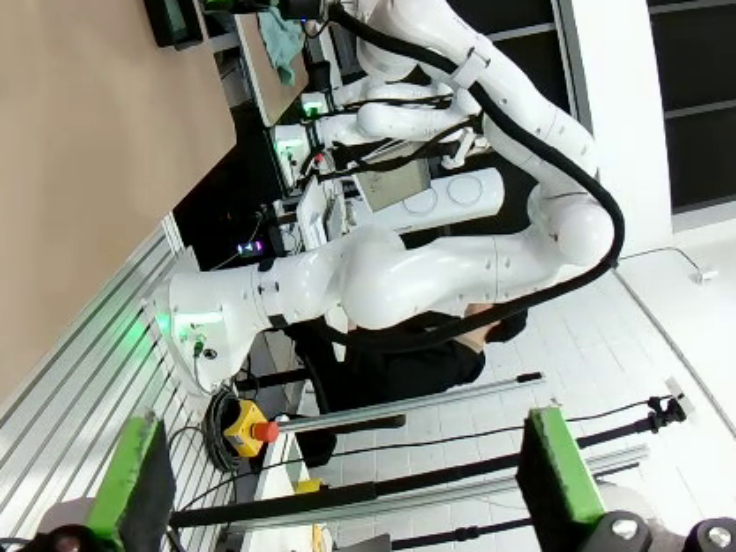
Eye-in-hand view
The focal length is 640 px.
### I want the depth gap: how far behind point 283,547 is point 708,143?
~12.6ft

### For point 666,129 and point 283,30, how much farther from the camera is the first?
~8.6ft

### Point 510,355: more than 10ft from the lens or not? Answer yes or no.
yes

